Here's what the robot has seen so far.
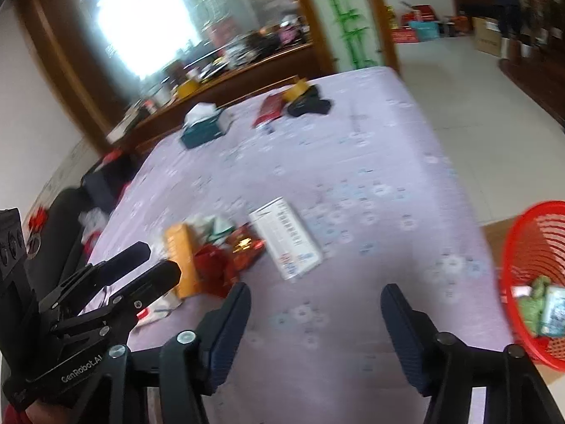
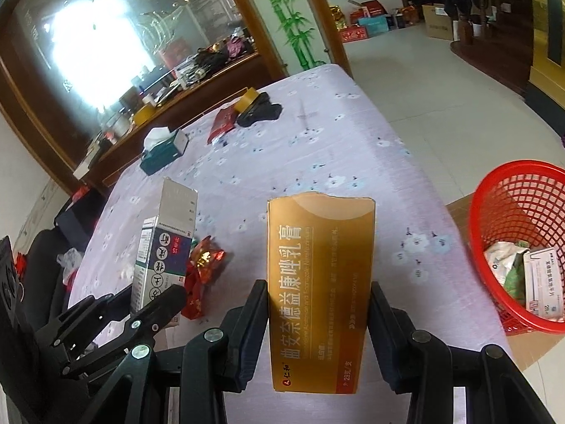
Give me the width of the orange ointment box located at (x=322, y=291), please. 4.3cm
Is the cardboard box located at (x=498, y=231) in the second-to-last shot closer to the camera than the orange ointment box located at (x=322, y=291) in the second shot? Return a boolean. false
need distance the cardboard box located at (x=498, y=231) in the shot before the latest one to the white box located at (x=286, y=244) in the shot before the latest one 37.8cm
